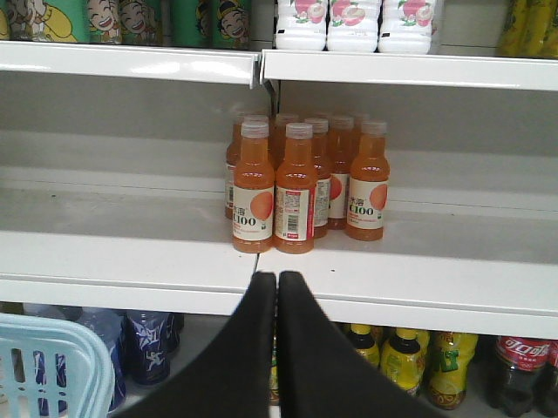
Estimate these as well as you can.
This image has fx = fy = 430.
[request] Which object lies further away from the lens, the point at (309,396) or the point at (108,18)?
[reply] the point at (108,18)
[request] Which object lies further away from the lens, the point at (64,300) or the point at (64,120)?
[reply] the point at (64,120)
[request] Which object lies further away from the lens, the point at (392,151) or the point at (41,310)?
[reply] the point at (392,151)
[request] distance the point at (64,300) and the point at (309,396)
[reply] 59.0 centimeters
[request] What depth would a depth sensor at the camera report for the point at (219,135)?
[reply] 85.5 centimeters
[request] How far would I have to move to get from the point at (41,310) to the point at (392,151) in a straight line?
[reply] 66.9 centimeters
